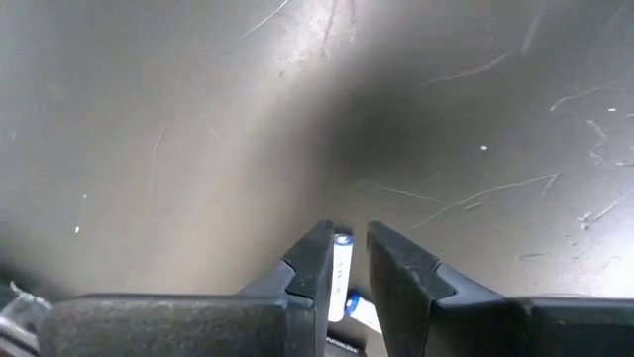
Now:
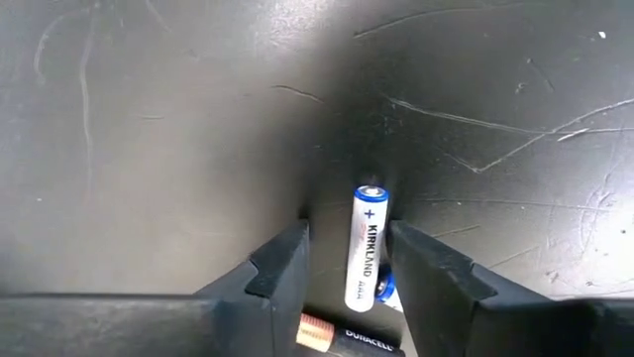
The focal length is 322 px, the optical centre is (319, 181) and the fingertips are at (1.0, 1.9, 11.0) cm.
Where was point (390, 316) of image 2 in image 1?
[355, 326]
